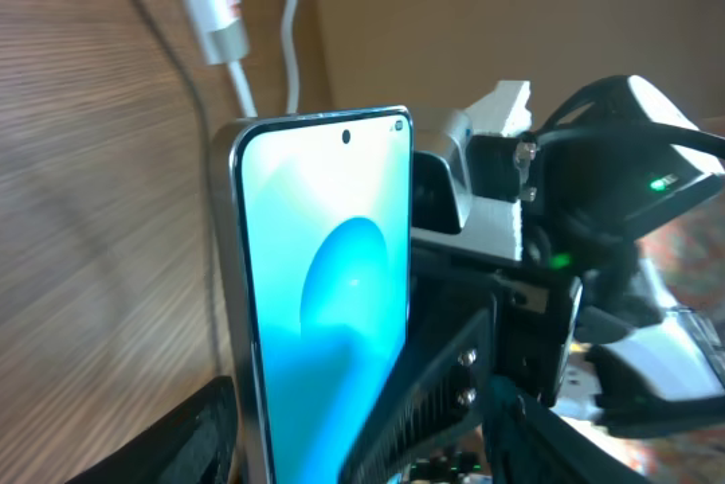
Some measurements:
Which way and how far, on each of its three axes, should the hand travel to reach the phone, in centimetres?

1.1 to the left / 4.6 up / 1.7 forward

